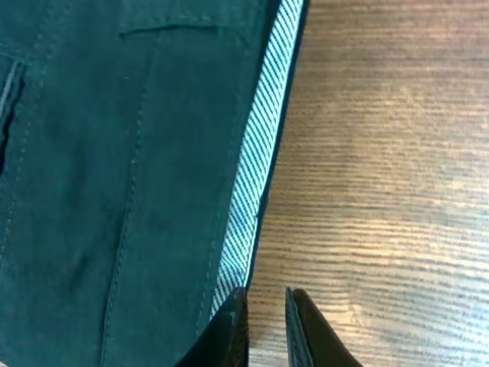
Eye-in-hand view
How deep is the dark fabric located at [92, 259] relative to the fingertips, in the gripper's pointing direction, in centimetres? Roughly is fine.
2 centimeters.
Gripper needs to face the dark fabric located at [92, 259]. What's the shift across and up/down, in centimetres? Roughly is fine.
6 centimeters to the left and 0 centimeters up, then it's aligned.
